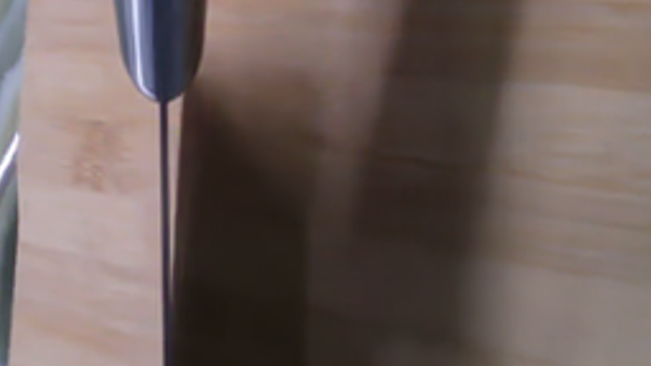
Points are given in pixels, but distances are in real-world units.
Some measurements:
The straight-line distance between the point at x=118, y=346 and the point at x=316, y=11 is 12 cm.
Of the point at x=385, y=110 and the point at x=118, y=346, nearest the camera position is the point at x=385, y=110.
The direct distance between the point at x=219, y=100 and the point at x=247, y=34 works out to 2 cm.
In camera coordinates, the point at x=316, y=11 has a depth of 29 cm.
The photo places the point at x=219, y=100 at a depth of 31 cm.
